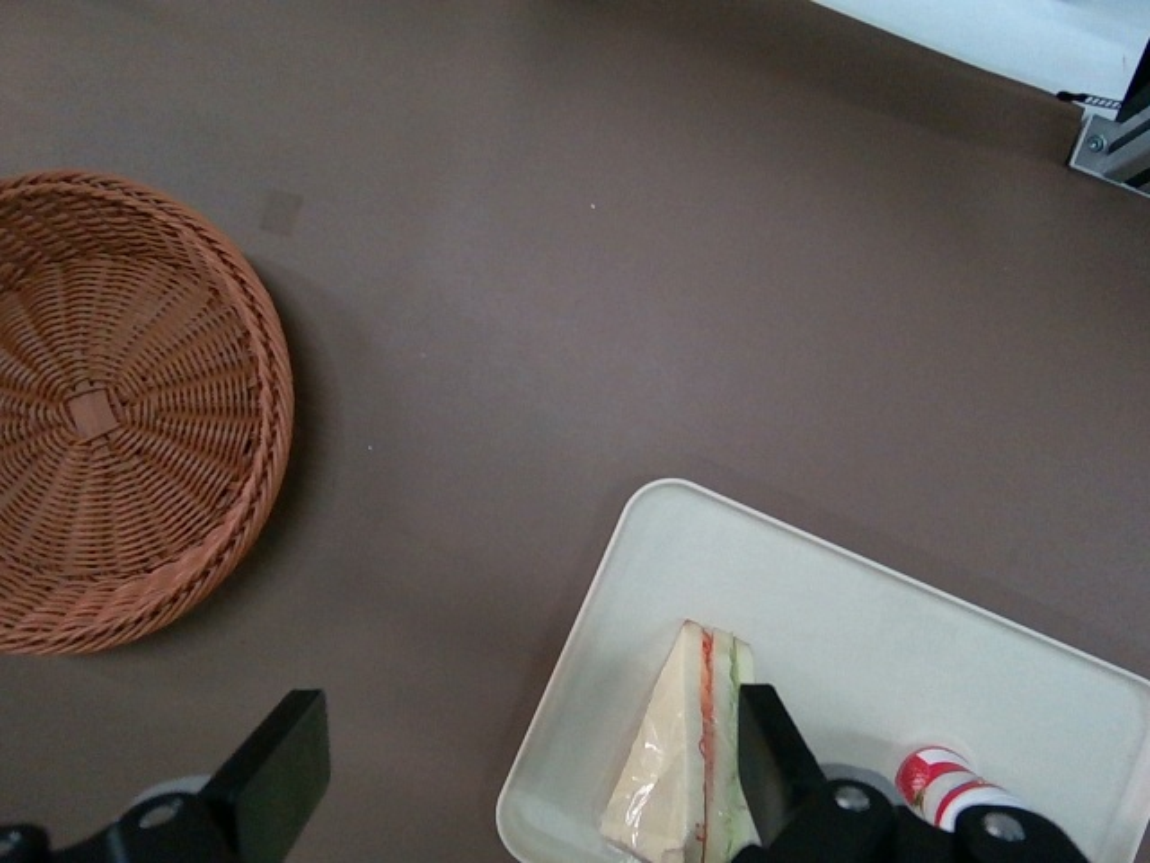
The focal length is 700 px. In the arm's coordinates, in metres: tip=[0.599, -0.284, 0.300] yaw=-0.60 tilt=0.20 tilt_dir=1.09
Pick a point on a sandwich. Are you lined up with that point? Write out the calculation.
Sandwich: at (692, 754)
Spot straight below the gripper: (571, 536)
Offset right in the image ≈ 0.075 m
Offset up in the image ≈ -0.134 m
Image right, in the arm's axes = (cos(yaw), sin(yaw)) = (cos(-0.60), sin(-0.60)) = (0.825, -0.565)
Image up, in the arm's axes = (-sin(yaw), cos(yaw)) = (0.565, 0.825)
Move = offset right × image right + offset up × image up = 0.075 × (0.825, -0.565) + (-0.134) × (0.565, 0.825) = (-0.014, -0.153) m
Goal = tip + move = (0.599, -0.284) + (-0.014, -0.153) = (0.585, -0.437) m
Length of the move = √((-0.014)² + (-0.153)²) = 0.154 m
Lined up (within 0.02 m)? 0.154 ≥ 0.02, so no
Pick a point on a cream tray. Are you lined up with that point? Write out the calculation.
Cream tray: at (863, 628)
Spot straight below the gripper: (571, 536)
Offset right in the image ≈ 0.188 m
Offset up in the image ≈ -0.060 m
Image right, in the arm's axes = (cos(yaw), sin(yaw)) = (cos(-0.60), sin(-0.60)) = (0.825, -0.565)
Image up, in the arm's axes = (-sin(yaw), cos(yaw)) = (0.565, 0.825)
Move = offset right × image right + offset up × image up = 0.188 × (0.825, -0.565) + (-0.060) × (0.565, 0.825) = (0.121, -0.156) m
Goal = tip + move = (0.599, -0.284) + (0.121, -0.156) = (0.720, -0.440) m
Length of the move = √(0.121² + (-0.156)²) = 0.197 m
Lined up (within 0.02 m)? 0.197 ≥ 0.02, so no
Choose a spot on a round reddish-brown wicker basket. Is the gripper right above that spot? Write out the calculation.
Round reddish-brown wicker basket: at (108, 405)
Spot straight below the gripper: (571, 536)
Offset right in the image ≈ -0.304 m
Offset up in the image ≈ 0.090 m
Image right, in the arm's axes = (cos(yaw), sin(yaw)) = (cos(-0.60), sin(-0.60)) = (0.825, -0.565)
Image up, in the arm's axes = (-sin(yaw), cos(yaw)) = (0.565, 0.825)
Move = offset right × image right + offset up × image up = -0.304 × (0.825, -0.565) + 0.090 × (0.565, 0.825) = (-0.200, 0.246) m
Goal = tip + move = (0.599, -0.284) + (-0.200, 0.246) = (0.399, -0.038) m
Length of the move = √((-0.200)² + 0.246²) = 0.317 m
Lined up (within 0.02 m)? 0.317 ≥ 0.02, so no
